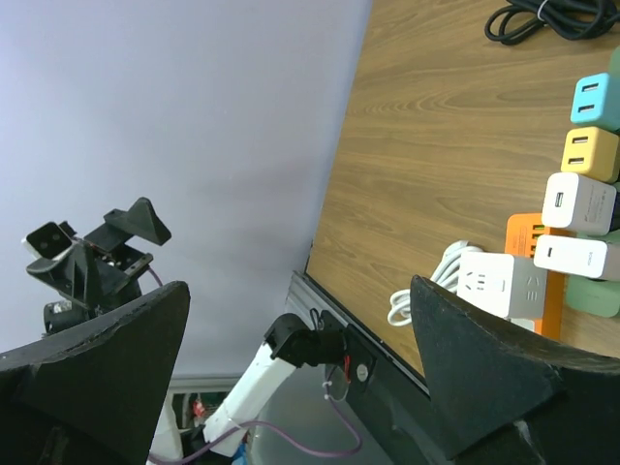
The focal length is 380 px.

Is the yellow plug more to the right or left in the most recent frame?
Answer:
right
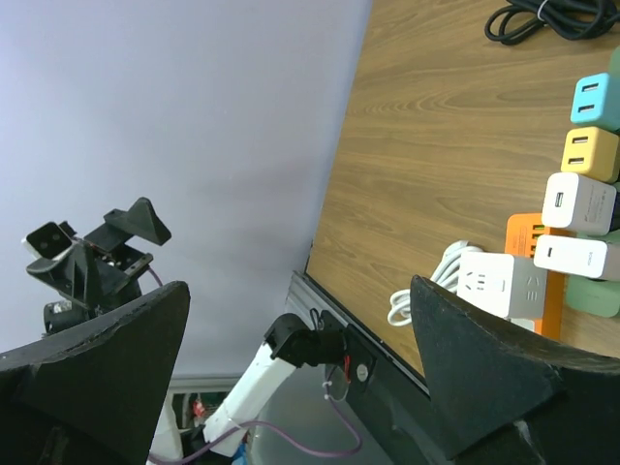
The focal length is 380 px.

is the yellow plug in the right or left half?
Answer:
right
